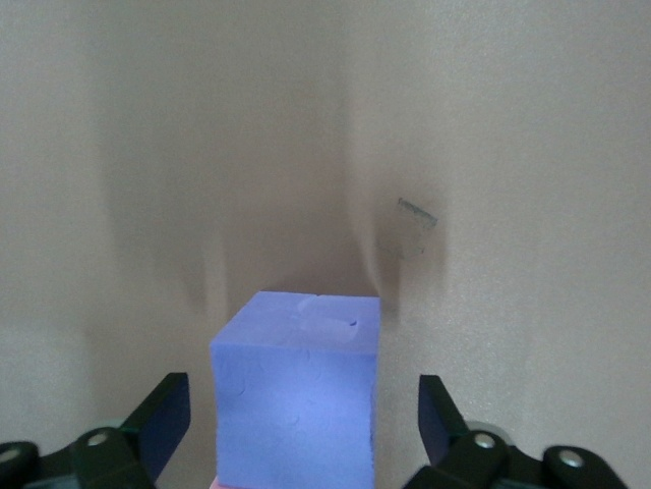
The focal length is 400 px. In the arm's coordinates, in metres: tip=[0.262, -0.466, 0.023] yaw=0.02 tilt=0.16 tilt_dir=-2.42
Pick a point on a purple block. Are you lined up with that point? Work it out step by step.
Purple block: pixel (296, 388)
Spot straight below the gripper: (303, 398)
Offset right in the image ≈ 0.002 m
Offset up in the image ≈ 0.020 m
Image right, in the arm's axes = (cos(yaw), sin(yaw)) = (cos(0.02), sin(0.02)) = (1.000, 0.020)
Image up, in the arm's axes = (-sin(yaw), cos(yaw)) = (-0.020, 1.000)
Move = offset right * image right + offset up * image up = 0.002 * (1.000, 0.020) + 0.020 * (-0.020, 1.000) = (0.002, 0.020) m
New position = tip + move = (0.262, -0.466) + (0.002, 0.020) = (0.264, -0.446) m
Distance to move = sqrt(0.002^2 + 0.020^2) = 0.02010 m
Lined up (within 0.02 m)? 0.02010 >= 0.02, so no
